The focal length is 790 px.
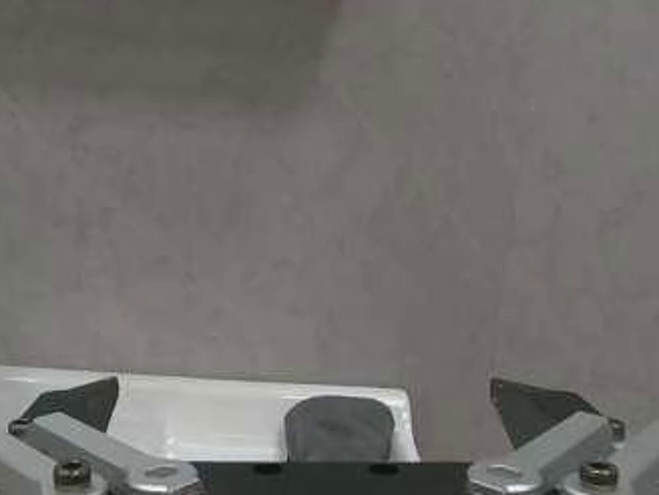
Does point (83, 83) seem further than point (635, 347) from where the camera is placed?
No

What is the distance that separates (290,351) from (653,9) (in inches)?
16.82

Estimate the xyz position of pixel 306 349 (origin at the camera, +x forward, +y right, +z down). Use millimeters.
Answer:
(706, -22, 91)

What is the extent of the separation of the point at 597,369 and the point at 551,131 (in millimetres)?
228

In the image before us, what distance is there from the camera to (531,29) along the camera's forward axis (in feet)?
2.16

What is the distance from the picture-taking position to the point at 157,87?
2.067 feet

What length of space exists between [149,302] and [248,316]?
87 mm

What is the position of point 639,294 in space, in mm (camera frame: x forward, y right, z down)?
(733, 280, 42)

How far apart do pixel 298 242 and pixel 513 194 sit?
0.631 ft

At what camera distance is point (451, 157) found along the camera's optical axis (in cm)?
67.9

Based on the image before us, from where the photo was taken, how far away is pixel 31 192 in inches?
25.09

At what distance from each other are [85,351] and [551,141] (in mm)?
446

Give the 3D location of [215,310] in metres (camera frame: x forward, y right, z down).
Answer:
(0.686, -0.101, 0.055)

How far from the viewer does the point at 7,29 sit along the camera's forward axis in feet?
1.97

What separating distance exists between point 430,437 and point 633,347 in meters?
0.20

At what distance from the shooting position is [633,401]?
29.92 inches

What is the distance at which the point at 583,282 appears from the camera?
72.4 cm

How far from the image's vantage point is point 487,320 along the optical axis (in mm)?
722

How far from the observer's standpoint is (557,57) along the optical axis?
668mm
